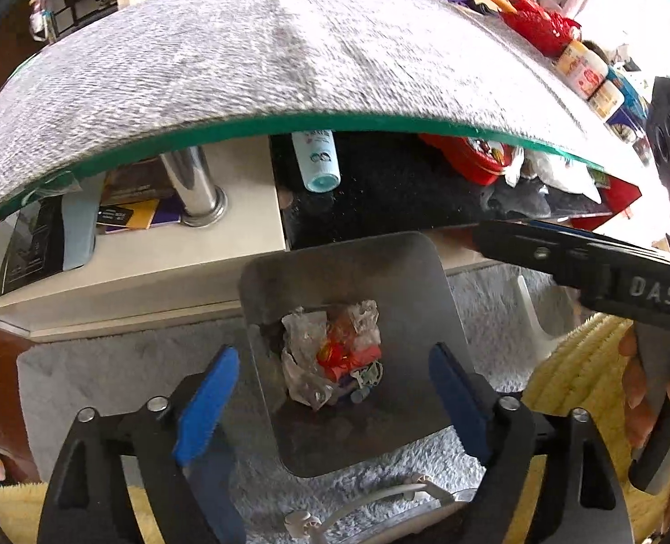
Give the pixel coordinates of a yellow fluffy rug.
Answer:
(583, 366)

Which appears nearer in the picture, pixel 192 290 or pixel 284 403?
pixel 192 290

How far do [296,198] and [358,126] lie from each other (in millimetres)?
179

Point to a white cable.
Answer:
[384,492]

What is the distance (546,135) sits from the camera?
14.0 cm

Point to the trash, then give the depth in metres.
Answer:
(330, 357), 0.405 metres

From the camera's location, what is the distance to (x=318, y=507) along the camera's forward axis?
0.34 meters

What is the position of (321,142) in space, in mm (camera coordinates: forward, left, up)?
(270, 14, 135)

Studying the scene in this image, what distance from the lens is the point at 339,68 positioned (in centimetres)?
11.5

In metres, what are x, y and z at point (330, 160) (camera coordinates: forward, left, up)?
(0.267, 0.005, 0.113)

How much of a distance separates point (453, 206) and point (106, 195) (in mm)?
420

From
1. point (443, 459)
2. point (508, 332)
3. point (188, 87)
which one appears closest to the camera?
point (188, 87)

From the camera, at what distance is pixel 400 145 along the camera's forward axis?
34.7cm

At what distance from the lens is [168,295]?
287mm

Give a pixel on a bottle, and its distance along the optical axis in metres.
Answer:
(319, 163), 0.264 metres

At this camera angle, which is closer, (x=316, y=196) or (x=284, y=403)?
(x=316, y=196)

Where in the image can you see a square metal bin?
[335, 267]

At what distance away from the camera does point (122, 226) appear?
22.3cm

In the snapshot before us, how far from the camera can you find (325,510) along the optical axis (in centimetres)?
34.1

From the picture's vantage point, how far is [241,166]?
280 mm

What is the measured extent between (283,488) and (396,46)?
56.3 cm

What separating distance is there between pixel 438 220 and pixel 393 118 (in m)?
0.22
